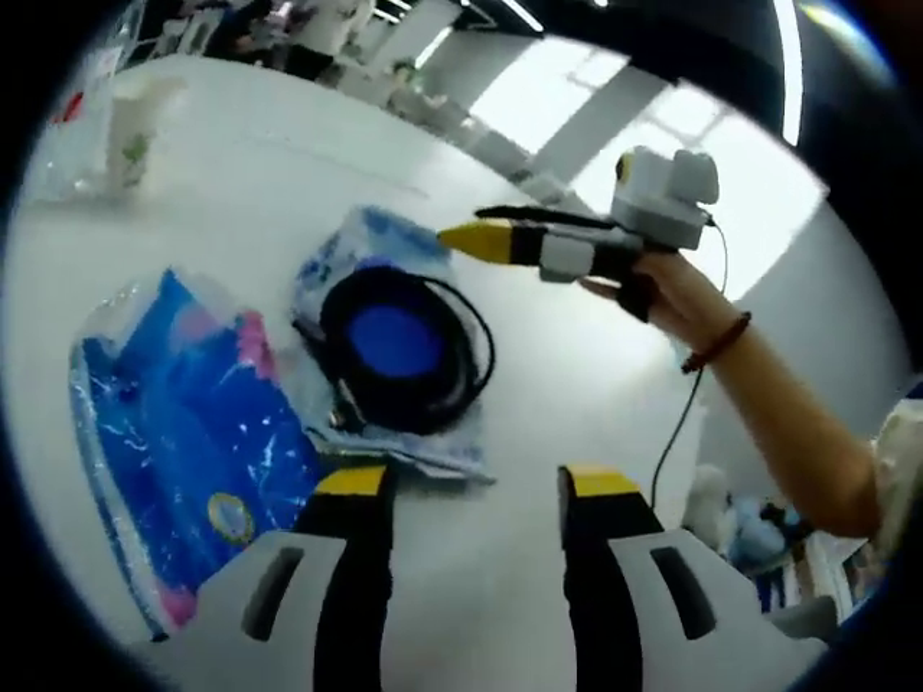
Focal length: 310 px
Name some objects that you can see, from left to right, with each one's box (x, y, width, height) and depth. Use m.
blue patterned cloth: [293, 208, 200, 274], 0.215 m
coiled black cable: [319, 267, 177, 167], 0.159 m

